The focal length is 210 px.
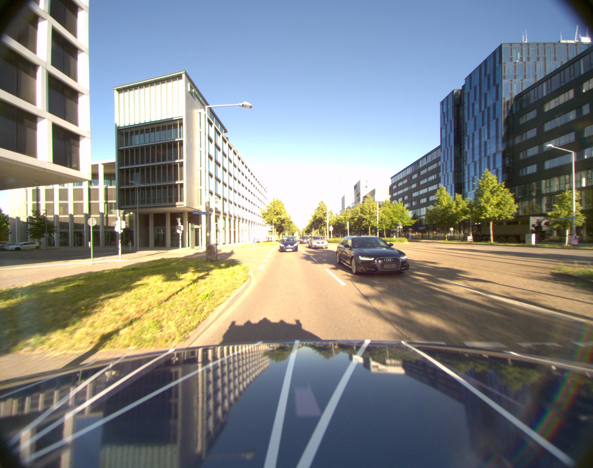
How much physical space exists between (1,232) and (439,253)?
242 ft

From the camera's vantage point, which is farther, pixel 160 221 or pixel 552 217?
pixel 160 221

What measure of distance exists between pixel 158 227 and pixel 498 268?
49550 millimetres

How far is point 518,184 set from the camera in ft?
131

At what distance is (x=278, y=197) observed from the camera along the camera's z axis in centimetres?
5247

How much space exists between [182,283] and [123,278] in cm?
328

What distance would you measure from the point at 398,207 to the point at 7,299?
68.8 meters

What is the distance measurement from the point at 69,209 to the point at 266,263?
66.3m

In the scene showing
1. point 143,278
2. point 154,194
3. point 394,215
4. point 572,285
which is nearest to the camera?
point 572,285

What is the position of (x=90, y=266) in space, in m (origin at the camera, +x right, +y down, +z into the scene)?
(-14.10, 2.06, 14.17)

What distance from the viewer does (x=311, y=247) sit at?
23.5 metres

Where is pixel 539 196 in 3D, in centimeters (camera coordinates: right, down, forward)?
(4266, -698, 3680)

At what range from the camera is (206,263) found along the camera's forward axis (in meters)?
12.5

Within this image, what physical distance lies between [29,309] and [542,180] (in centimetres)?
5977

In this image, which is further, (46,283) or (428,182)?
(428,182)

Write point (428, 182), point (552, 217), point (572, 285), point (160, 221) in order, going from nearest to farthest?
point (572, 285)
point (552, 217)
point (160, 221)
point (428, 182)

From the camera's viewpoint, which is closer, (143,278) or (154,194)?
(143,278)

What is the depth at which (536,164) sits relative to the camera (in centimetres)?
3708

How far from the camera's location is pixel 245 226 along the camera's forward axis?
2527 inches

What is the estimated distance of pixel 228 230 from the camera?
49239 millimetres

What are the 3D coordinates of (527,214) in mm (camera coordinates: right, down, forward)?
(43507, -4222, 39412)

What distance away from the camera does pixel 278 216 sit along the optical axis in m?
49.6

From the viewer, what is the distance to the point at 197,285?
7049mm
